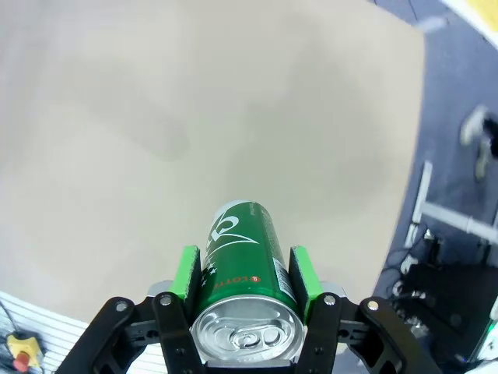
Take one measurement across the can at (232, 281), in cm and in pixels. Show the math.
Actual size ≈ 4.1 cm
Edges: (201, 281), (289, 281)
Size in pixels = 289 − 201 = 88 px
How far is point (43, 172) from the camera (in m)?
0.321
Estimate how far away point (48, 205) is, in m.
0.329
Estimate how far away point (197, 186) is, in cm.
36.1
